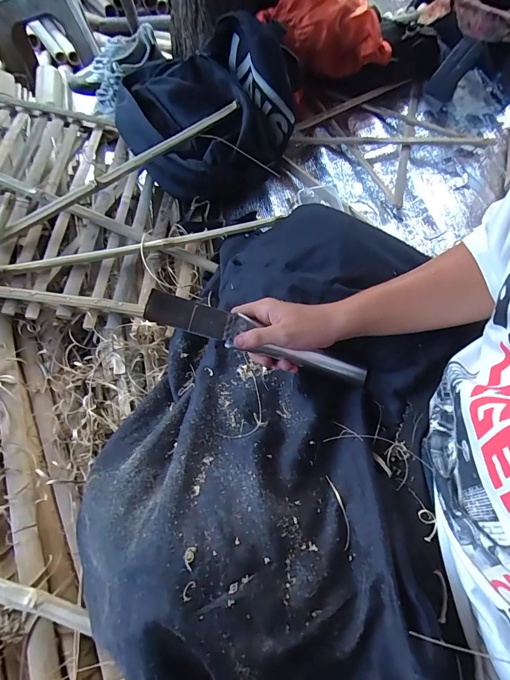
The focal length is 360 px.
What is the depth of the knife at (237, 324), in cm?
41.3
